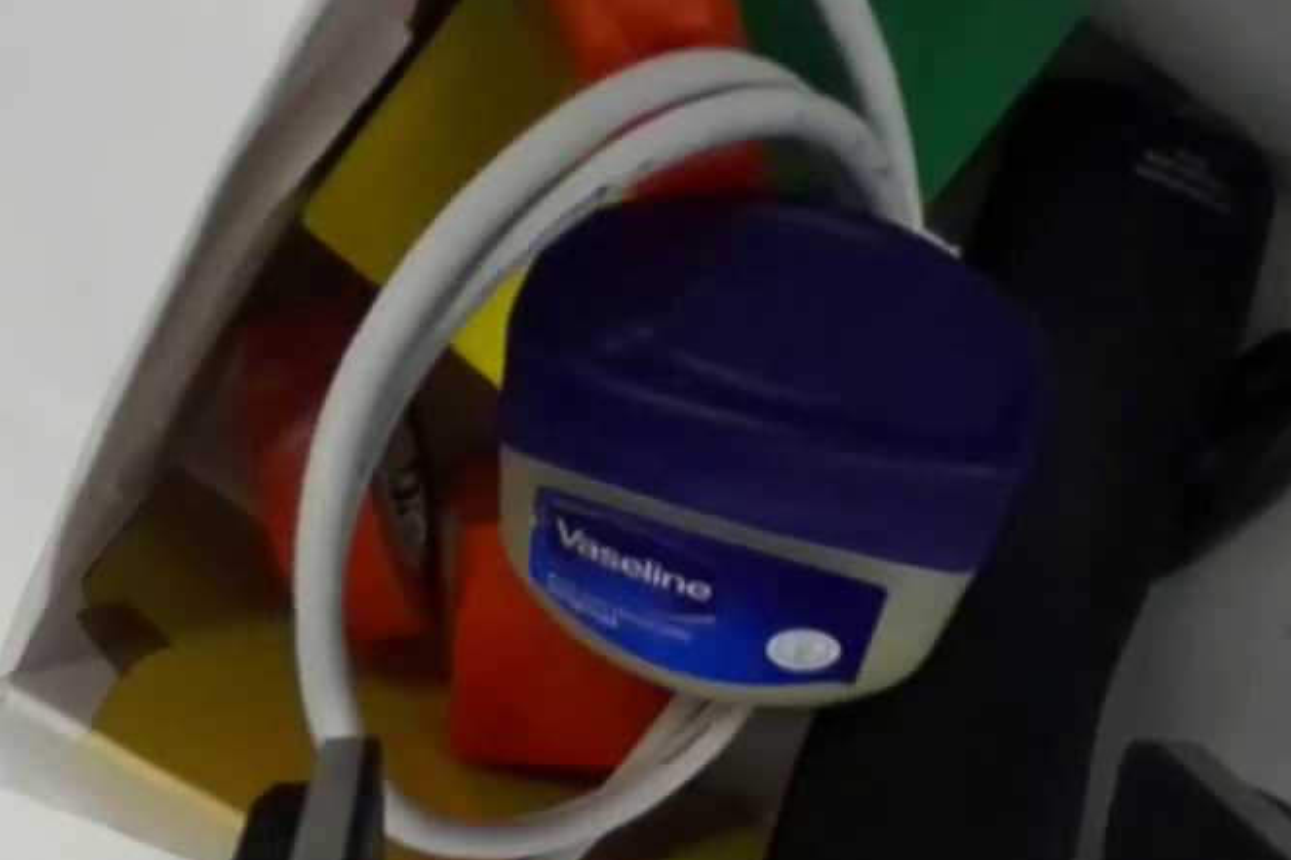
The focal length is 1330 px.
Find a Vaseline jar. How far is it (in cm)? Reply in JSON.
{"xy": [771, 451], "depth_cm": 16.6}
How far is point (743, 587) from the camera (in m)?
0.180
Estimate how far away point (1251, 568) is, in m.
0.239
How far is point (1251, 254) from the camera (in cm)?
23.4
